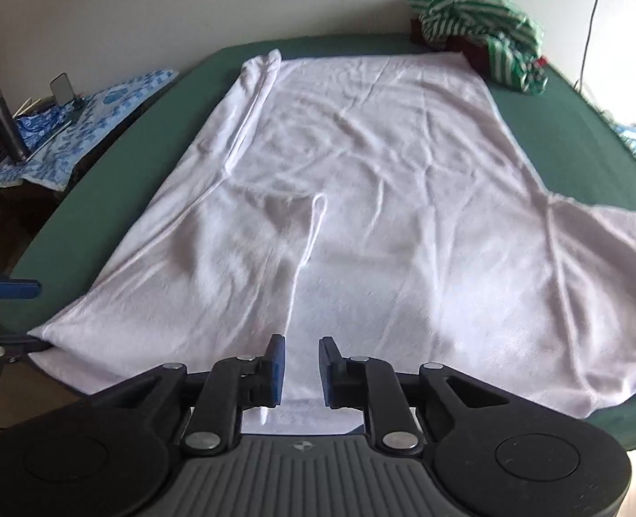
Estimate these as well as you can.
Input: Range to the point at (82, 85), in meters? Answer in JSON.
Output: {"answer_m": 0.747}
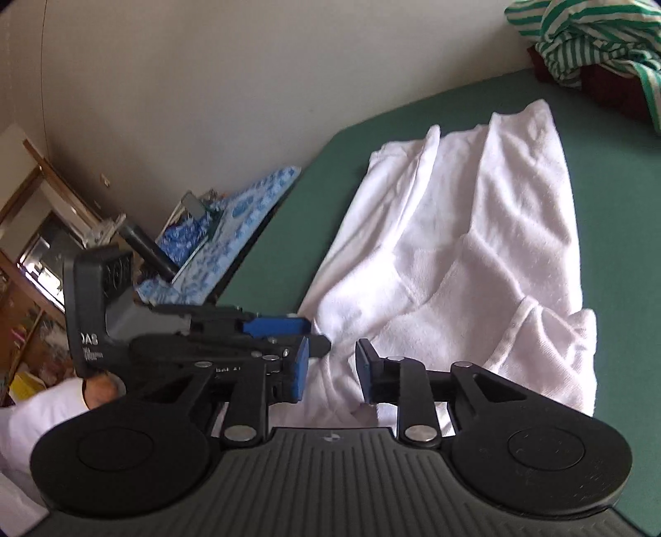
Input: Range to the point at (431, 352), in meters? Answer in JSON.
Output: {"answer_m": 0.194}
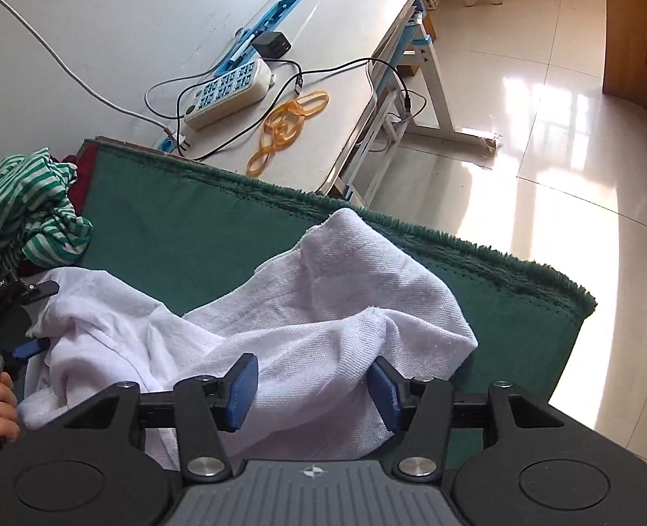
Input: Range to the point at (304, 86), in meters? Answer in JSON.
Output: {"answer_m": 0.498}
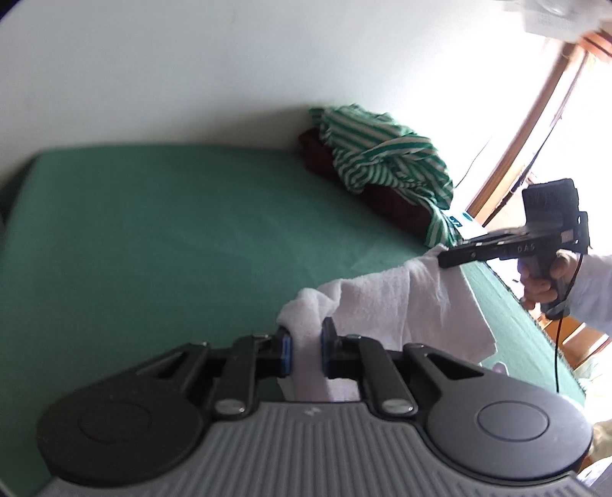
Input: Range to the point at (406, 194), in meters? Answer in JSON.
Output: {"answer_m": 0.473}
